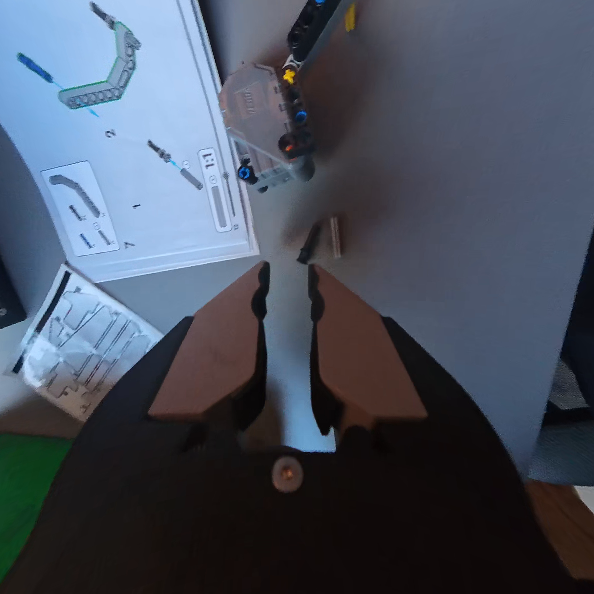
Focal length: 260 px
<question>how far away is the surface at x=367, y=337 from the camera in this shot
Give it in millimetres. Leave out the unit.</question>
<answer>87</answer>
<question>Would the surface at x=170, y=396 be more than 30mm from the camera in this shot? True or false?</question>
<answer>True</answer>
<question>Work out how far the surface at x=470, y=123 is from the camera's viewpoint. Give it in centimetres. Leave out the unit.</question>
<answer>13.5</answer>
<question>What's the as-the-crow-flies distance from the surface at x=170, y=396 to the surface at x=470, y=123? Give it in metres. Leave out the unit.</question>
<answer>0.179</answer>
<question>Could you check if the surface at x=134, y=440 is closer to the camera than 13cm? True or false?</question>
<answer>True</answer>
